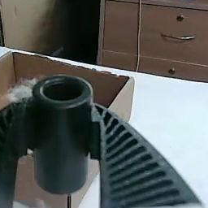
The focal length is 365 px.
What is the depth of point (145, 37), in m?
1.708
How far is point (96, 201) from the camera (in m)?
0.300
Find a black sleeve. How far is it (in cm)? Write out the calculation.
Location: (63, 142)
Edge pixels: (56, 193), (63, 76)
Apparent size = sqrt((63 - 56)^2 + (193 - 76)^2) = 117 px
Actual size: about 4.4 cm
Depth = focal length * actual size / apparent size = 365 * 4.4 / 117 = 13.7 cm
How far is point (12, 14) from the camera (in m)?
1.701
